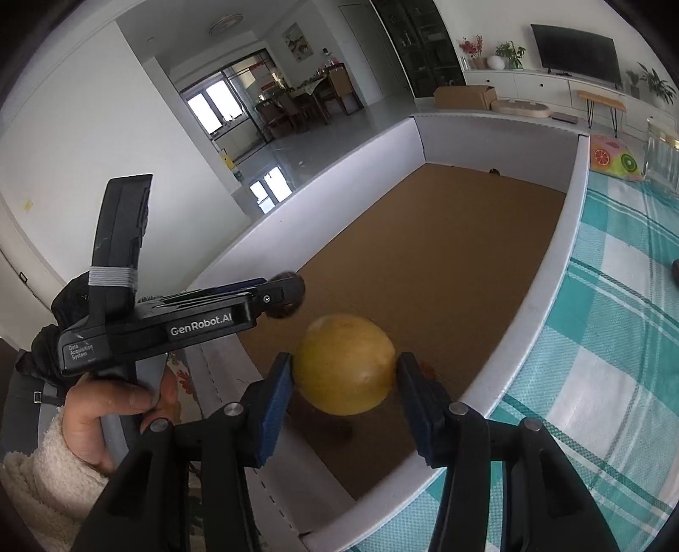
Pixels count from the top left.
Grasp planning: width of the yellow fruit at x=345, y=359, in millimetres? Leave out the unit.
42
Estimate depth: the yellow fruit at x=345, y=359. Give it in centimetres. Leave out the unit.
9.4
